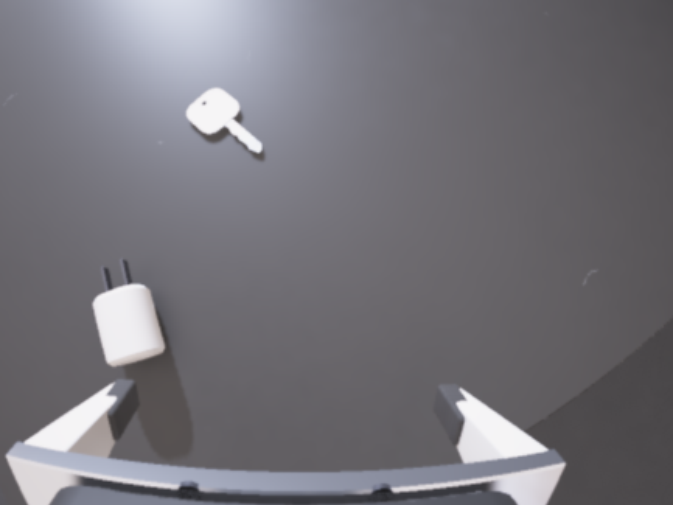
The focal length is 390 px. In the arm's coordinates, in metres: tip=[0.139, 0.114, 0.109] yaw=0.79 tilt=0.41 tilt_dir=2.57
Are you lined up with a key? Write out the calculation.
Key: at (219, 117)
Spot straight below the gripper: (302, 371)
Error right in the image ≈ -0.051 m
Error up in the image ≈ 0.145 m
Image right, in the arm's axes = (cos(yaw), sin(yaw)) = (cos(0.79), sin(0.79)) = (0.704, 0.710)
Image up, in the arm's axes = (-sin(yaw), cos(yaw)) = (-0.710, 0.704)
Move = error right · image right + error up · image up = -0.051 · (0.704, 0.710) + 0.145 · (-0.710, 0.704) = (-0.139, 0.066) m
Goal = tip + move = (0.139, 0.114) + (-0.139, 0.066) = (0.000, 0.180) m
Length of the move = √((-0.139)² + 0.066²) = 0.154 m
Lined up (within 0.02 m)? 0.154 ≥ 0.02, so no
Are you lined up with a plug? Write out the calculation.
Plug: at (126, 320)
Spot straight below the gripper: (302, 371)
Error right in the image ≈ -0.086 m
Error up in the image ≈ 0.023 m
Image right, in the arm's axes = (cos(yaw), sin(yaw)) = (cos(0.79), sin(0.79)) = (0.704, 0.710)
Image up, in the arm's axes = (-sin(yaw), cos(yaw)) = (-0.710, 0.704)
Move = error right · image right + error up · image up = -0.086 · (0.704, 0.710) + 0.023 · (-0.710, 0.704) = (-0.077, -0.045) m
Goal = tip + move = (0.139, 0.114) + (-0.077, -0.045) = (0.062, 0.069) m
Length of the move = √((-0.077)² + (-0.045)²) = 0.089 m
Lined up (within 0.02 m)? 0.089 ≥ 0.02, so no
